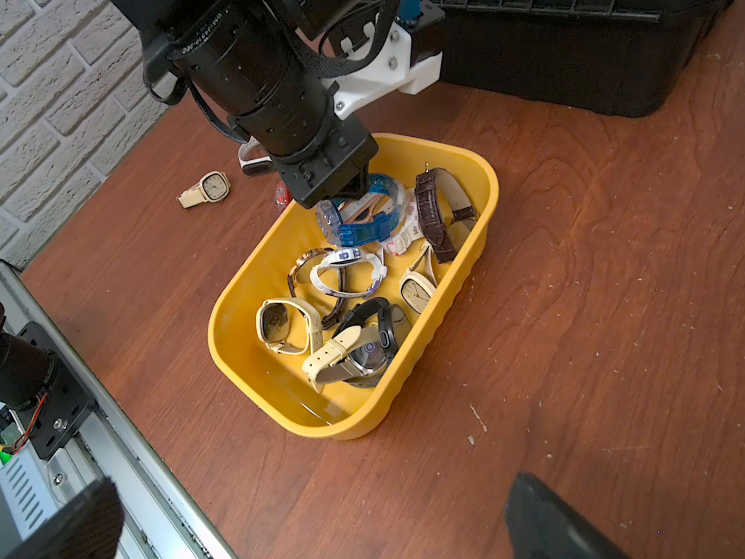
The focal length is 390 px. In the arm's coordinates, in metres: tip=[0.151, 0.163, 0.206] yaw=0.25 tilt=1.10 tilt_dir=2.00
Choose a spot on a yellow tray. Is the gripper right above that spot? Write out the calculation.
Yellow tray: at (340, 400)
Going straight down, the gripper lands at: (428, 544)
Gap right in the picture: about -0.055 m
Gap up in the picture: about 0.092 m
Picture right, in the arm's axes = (cos(yaw), sin(yaw)) = (cos(0.25), sin(0.25)) = (0.969, 0.247)
Picture up, in the arm's axes = (-sin(yaw), cos(yaw)) = (-0.247, 0.969)
Move = gap right * picture right + gap up * picture up = -0.055 * (0.969, 0.247) + 0.092 * (-0.247, 0.969) = (-0.076, 0.076) m
Goal = tip + move = (0.151, 0.163) + (-0.076, 0.076) = (0.075, 0.239) m
Length of the move = sqrt((-0.076)^2 + 0.076^2) = 0.107 m
Lined up (within 0.02 m)? 0.107 >= 0.02, so no
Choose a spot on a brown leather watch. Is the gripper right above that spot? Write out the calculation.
Brown leather watch: at (437, 179)
Going straight down, the gripper lands at: (428, 544)
Gap right in the picture: about 0.050 m
Gap up in the picture: about 0.233 m
Picture right, in the arm's axes = (cos(yaw), sin(yaw)) = (cos(0.25), sin(0.25)) = (0.969, 0.247)
Picture up, in the arm's axes = (-sin(yaw), cos(yaw)) = (-0.247, 0.969)
Move = gap right * picture right + gap up * picture up = 0.050 * (0.969, 0.247) + 0.233 * (-0.247, 0.969) = (-0.009, 0.238) m
Goal = tip + move = (0.151, 0.163) + (-0.009, 0.238) = (0.142, 0.401) m
Length of the move = sqrt((-0.009)^2 + 0.238^2) = 0.238 m
Lined up (within 0.02 m)? 0.238 >= 0.02, so no
